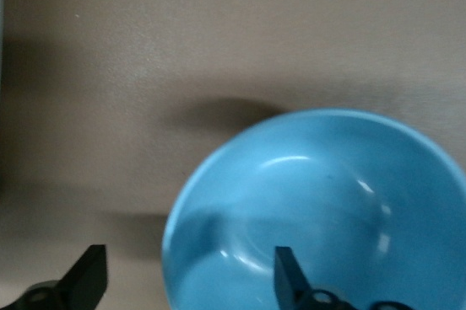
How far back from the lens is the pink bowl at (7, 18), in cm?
No pink bowl in view, so I can't say.
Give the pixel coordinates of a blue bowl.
(317, 210)
